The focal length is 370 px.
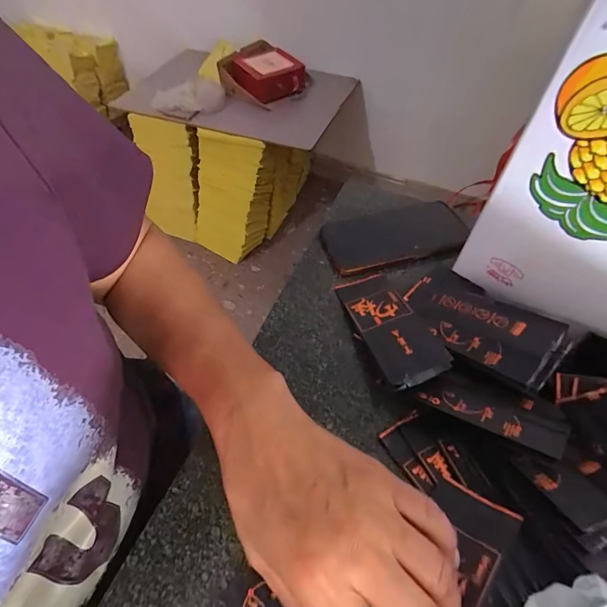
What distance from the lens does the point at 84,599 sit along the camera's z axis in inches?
8.66

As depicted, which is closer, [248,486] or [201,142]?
[248,486]

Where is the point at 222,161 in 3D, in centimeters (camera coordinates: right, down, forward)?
(-27.6, -48.2, 123.9)

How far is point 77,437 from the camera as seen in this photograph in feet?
0.609

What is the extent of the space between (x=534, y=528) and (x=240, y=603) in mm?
186

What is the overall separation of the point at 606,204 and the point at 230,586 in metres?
0.355

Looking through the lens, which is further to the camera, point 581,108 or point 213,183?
point 213,183

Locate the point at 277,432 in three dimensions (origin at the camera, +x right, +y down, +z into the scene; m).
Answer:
(-0.015, 0.073, 0.206)

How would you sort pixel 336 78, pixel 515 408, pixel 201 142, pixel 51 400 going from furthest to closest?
pixel 336 78 → pixel 201 142 → pixel 515 408 → pixel 51 400

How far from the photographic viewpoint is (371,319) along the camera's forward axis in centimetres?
34.1

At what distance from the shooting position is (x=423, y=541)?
0.184m

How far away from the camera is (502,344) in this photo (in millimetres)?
288

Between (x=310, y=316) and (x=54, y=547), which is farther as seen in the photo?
(x=310, y=316)

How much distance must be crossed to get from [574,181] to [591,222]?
0.033 meters

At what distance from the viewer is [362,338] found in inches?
12.97

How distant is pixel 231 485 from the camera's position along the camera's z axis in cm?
20.0

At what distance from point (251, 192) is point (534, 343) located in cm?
111.2

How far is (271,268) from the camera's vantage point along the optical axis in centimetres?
144.4

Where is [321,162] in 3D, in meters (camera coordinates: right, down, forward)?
(0.084, -0.642, 1.663)

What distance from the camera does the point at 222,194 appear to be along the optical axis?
1312mm

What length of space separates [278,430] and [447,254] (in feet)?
0.909

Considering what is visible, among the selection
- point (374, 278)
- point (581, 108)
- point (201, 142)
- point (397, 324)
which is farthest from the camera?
point (201, 142)

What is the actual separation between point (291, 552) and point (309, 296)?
0.234m
